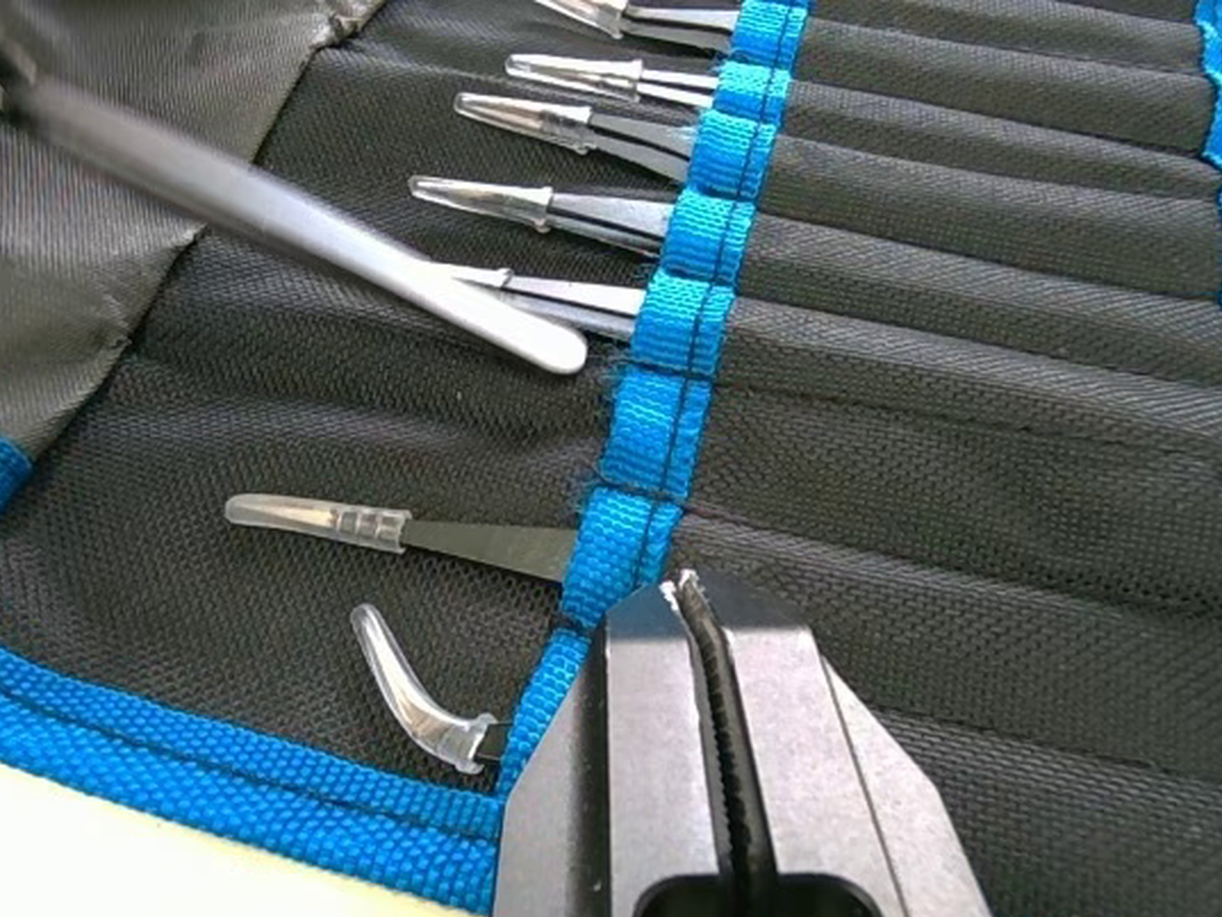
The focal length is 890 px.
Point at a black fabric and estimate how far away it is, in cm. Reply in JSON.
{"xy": [1082, 96], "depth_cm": 17.9}
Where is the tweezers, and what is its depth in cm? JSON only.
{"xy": [176, 180], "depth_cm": 10.6}
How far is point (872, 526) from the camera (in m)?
0.123
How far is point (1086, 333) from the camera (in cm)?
14.2
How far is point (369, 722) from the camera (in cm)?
11.0
